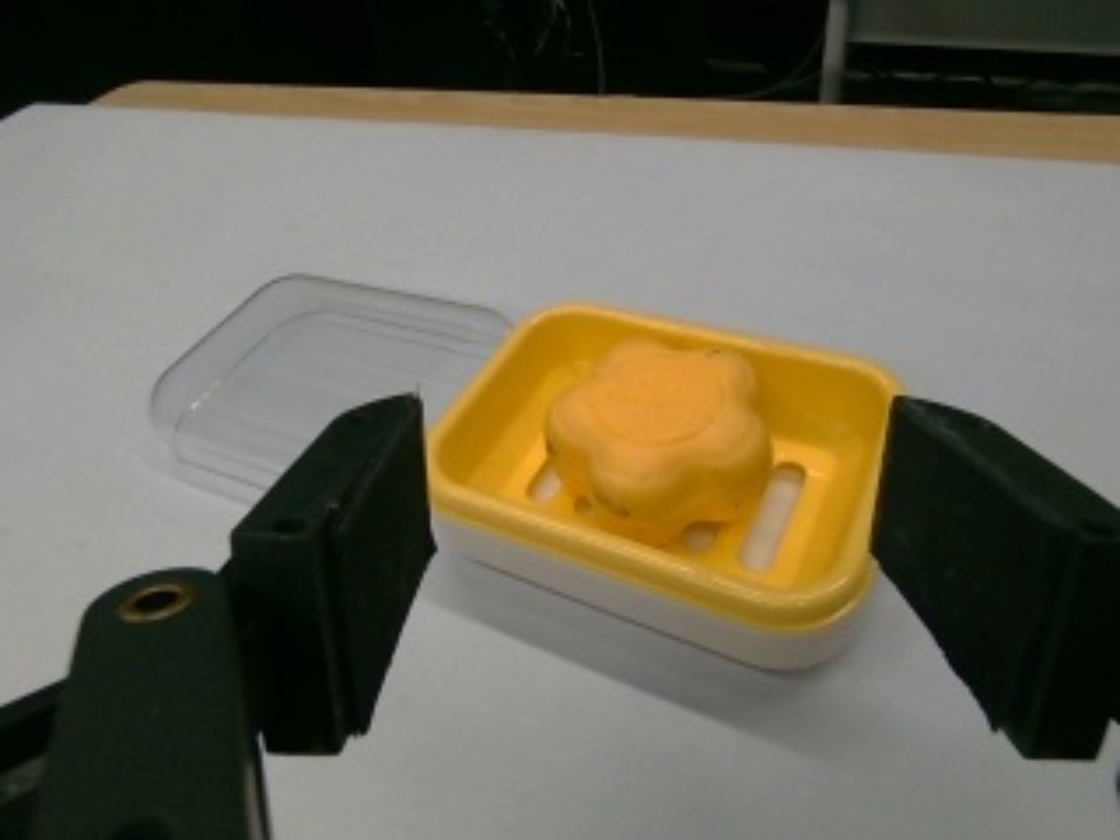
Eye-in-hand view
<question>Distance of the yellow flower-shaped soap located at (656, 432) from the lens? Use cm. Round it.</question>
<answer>20 cm</answer>
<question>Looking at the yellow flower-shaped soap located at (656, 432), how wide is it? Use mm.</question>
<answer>57 mm</answer>
